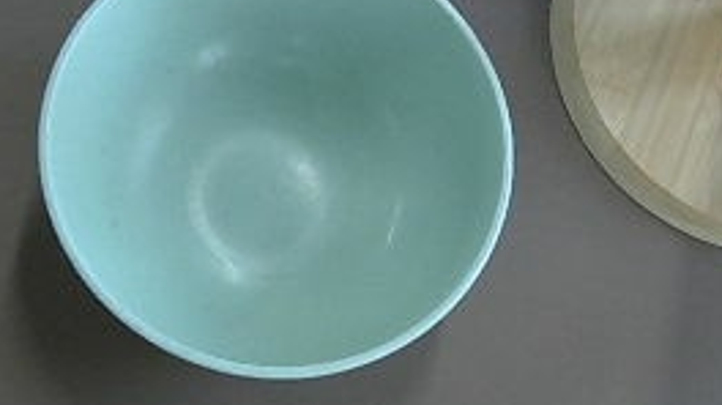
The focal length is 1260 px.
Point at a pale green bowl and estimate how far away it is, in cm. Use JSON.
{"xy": [274, 119], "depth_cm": 40.5}
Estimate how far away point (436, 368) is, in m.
0.406
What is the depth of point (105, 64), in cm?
36.7
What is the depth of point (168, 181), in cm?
39.3
